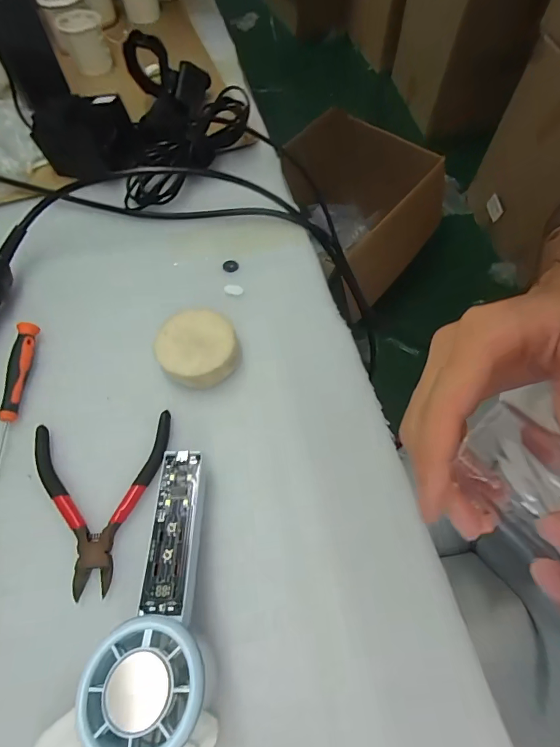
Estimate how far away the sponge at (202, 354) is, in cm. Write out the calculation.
Opposite edges: (153, 349), (240, 349)
Real size across the line of sight ≈ 7.0 cm
Apparent size = 240 − 153 = 87 px
Focal length ≈ 390 px
Depth = focal length × real size / apparent size = 390 × 7.0 / 87 = 31.4 cm
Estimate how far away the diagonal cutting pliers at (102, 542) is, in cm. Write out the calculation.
Opposite edges: (168, 411), (75, 601)
Real size across the line of sight ≈ 14.7 cm
Apparent size = √((168 − 75)² + (601 − 411)²) = 212 px
Depth = focal length × real size / apparent size = 390 × 14.7 / 212 = 27.0 cm
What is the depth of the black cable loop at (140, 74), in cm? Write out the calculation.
Opposite edges: (138, 29), (156, 98)
Real size across the line of sight ≈ 8.1 cm
Apparent size = √((156 − 138)² + (98 − 29)²) = 71 px
Depth = focal length × real size / apparent size = 390 × 8.1 / 71 = 44.5 cm
